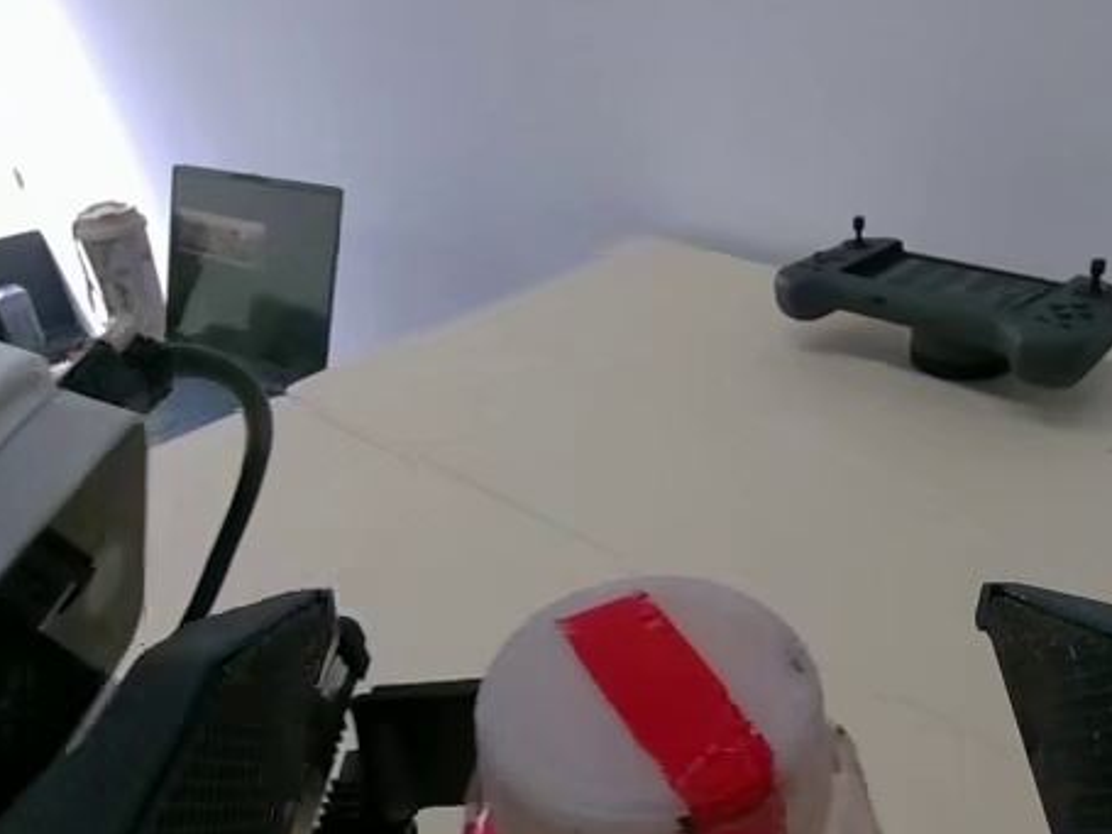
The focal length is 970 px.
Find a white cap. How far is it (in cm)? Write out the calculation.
Pixel: (648, 747)
Endpoints: (480, 760), (832, 760)
Apparent size = 832 - 480 = 352 px
True size ≈ 3.4 cm
Depth = focal length × true size / apparent size = 970 × 3.4 / 352 = 9.4 cm
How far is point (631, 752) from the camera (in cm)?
8.7
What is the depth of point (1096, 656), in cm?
8.2
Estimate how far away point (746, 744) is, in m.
0.087
